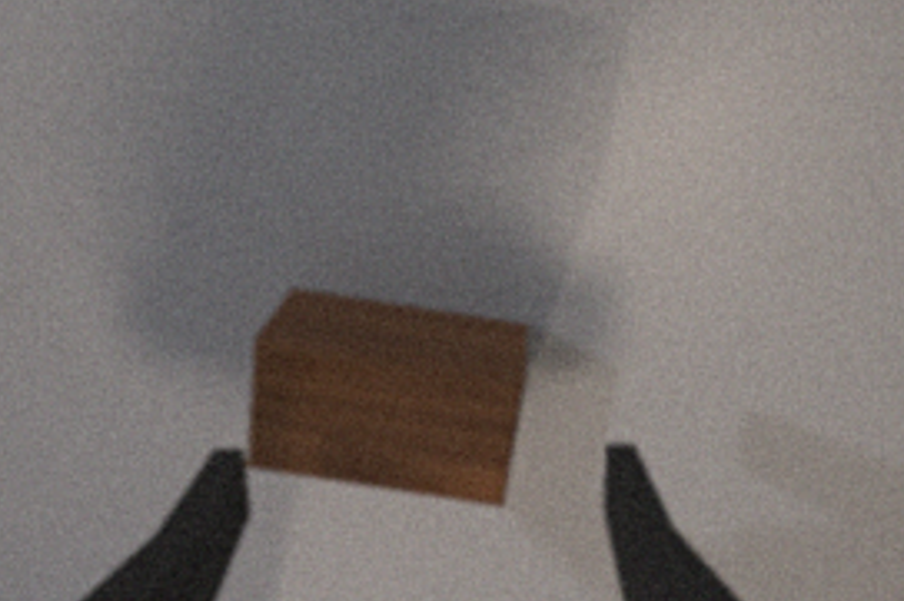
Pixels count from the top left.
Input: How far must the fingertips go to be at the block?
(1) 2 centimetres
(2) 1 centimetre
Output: 1
